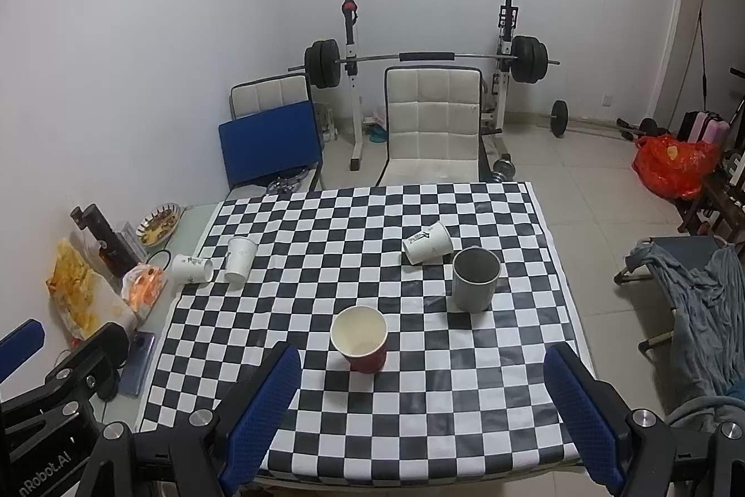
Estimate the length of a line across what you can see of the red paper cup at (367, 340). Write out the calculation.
Real size ≈ 8.9 cm
Endpoints: (330, 340), (387, 340)
Apparent size = 387 − 330 = 57 px
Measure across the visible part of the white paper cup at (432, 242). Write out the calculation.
Real size ≈ 9.6 cm
Endpoints: (407, 255), (449, 234)
Apparent size = √((449 − 407)² + (255 − 234)²) = 47 px
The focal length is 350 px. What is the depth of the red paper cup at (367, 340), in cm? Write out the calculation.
Depth = focal length × real size / apparent size = 350 × 8.9 / 57 = 54.6 cm
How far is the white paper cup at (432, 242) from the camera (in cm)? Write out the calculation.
Depth = focal length × real size / apparent size = 350 × 9.6 / 47 = 71.5 cm
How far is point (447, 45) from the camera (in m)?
2.163
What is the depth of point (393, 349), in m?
0.612
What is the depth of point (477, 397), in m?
0.546
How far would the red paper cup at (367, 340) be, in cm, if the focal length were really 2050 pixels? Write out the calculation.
Depth = focal length × real size / apparent size = 2050 × 8.9 / 57 = 320.1 cm
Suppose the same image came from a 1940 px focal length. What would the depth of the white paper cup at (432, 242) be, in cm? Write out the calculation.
Depth = focal length × real size / apparent size = 1940 × 9.6 / 47 = 396.3 cm
